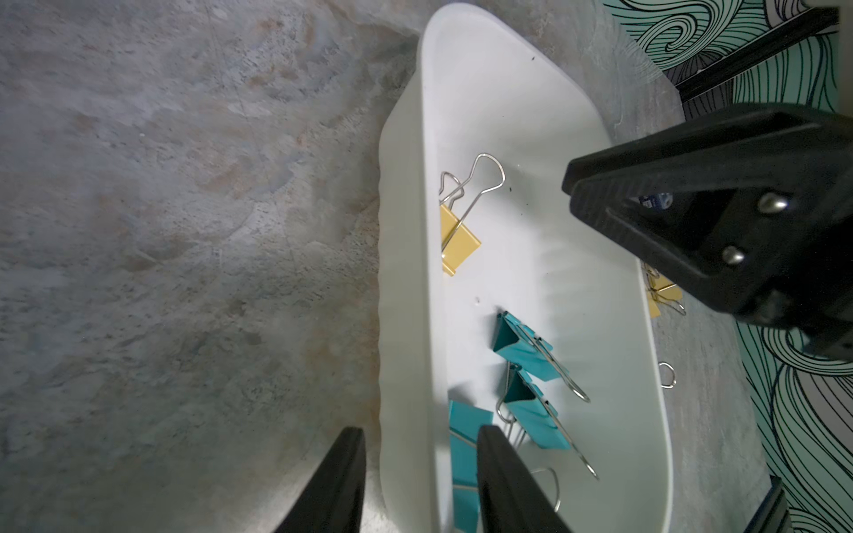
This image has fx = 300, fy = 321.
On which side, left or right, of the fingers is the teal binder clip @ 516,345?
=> Hmm, right.
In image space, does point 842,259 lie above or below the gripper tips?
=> In the 2D image, point 842,259 is above the gripper tips.
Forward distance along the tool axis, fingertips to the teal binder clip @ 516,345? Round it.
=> Close to 3 inches.
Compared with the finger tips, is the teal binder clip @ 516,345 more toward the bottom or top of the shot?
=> The teal binder clip @ 516,345 is closer to the top edge than the finger tips.
